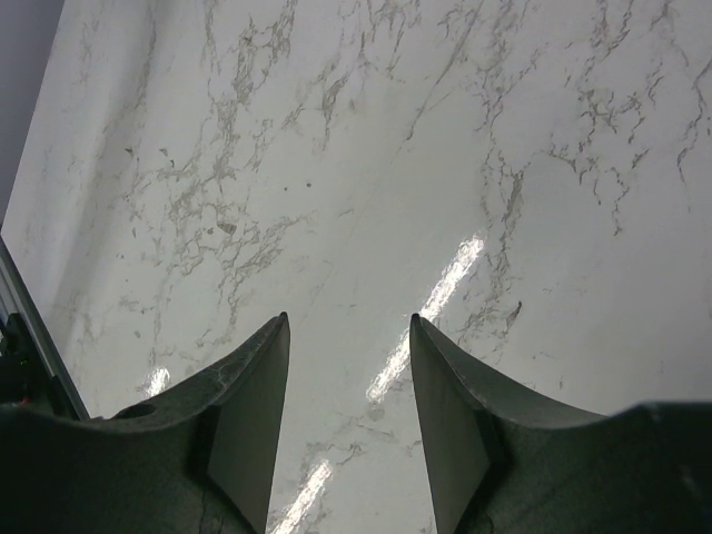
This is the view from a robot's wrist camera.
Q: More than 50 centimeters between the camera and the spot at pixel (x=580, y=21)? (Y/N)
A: N
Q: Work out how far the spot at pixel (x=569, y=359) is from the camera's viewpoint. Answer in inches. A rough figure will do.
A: Depth: 8 inches.
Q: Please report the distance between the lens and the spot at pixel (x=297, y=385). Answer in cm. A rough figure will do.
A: It's roughly 31 centimeters from the lens.
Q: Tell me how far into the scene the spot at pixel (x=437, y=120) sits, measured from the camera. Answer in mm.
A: Somewhere near 256 millimeters.
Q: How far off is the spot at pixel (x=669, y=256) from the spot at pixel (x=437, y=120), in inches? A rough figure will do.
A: Roughly 5 inches in a straight line.
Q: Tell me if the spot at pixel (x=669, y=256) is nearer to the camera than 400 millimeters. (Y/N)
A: Y
